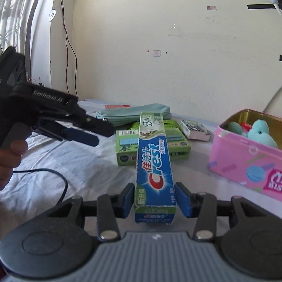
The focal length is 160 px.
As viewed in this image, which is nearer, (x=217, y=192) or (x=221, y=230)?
(x=221, y=230)

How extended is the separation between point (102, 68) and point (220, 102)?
0.548 meters

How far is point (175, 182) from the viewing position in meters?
0.217

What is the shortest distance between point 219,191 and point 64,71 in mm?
951

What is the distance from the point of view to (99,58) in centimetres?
69.6

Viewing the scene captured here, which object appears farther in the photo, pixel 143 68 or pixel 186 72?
pixel 143 68

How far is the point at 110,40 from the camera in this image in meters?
0.619

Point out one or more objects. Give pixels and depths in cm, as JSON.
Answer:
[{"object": "toothpaste box", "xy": [155, 160], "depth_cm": 15.7}, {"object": "pink tin", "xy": [267, 173], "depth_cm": 16.4}, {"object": "green box", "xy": [126, 151], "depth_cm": 25.1}]

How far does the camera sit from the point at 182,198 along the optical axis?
11.0 cm

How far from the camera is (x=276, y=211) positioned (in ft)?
0.458

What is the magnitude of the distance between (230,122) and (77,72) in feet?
2.778

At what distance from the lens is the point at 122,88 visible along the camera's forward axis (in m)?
0.680

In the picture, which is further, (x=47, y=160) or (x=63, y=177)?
(x=47, y=160)

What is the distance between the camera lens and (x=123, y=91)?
2.244ft

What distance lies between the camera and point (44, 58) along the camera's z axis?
73.7 cm

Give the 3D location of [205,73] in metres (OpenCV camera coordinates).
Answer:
(0.200, -0.219, 0.455)

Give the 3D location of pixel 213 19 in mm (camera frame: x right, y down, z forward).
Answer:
(212, -386, 361)

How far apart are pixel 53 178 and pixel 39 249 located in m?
0.219
